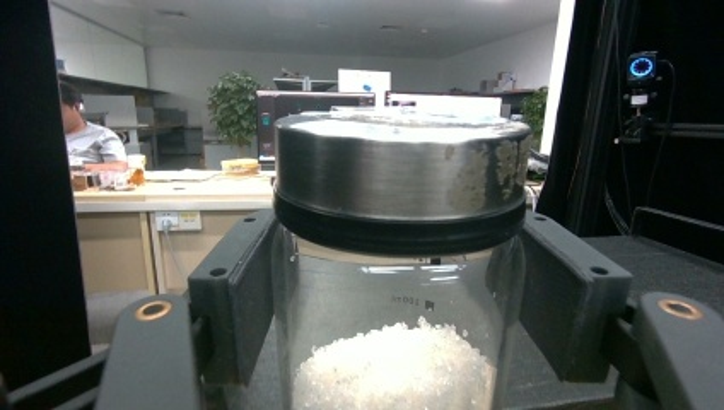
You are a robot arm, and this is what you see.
Nearer to camera: the metal lid at <402, 171>, or the point at <719, 214>? -> metal lid at <402, 171>
Nearer to camera: the point at <139, 41>, or the point at <555, 146>? -> point at <555, 146>
Nearer to camera: the point at <99, 125>, or the point at <24, 373>? -> point at <24, 373>
Nearer to camera: the point at <513, 219>, or the point at <217, 108>? -> point at <513, 219>
Between the point at <24, 373> and the metal lid at <402, 171>, how far is it (metres)? -> 1.52
how far is the point at <513, 219> from the point at <719, 214> in real life
Answer in metres. -> 1.30
The point at <217, 108> and the point at <99, 125>: distance (metres)? -> 1.46
